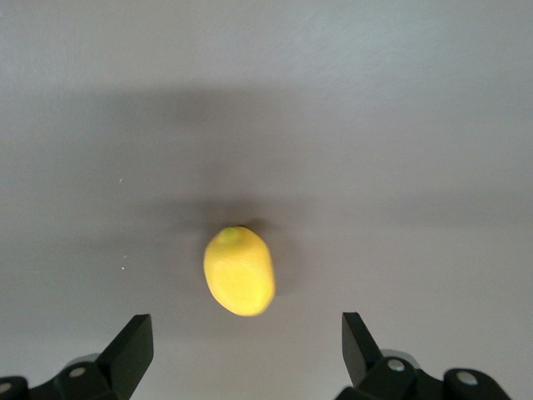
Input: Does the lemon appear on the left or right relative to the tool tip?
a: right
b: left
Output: b
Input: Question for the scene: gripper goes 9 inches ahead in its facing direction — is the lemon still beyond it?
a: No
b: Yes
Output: a
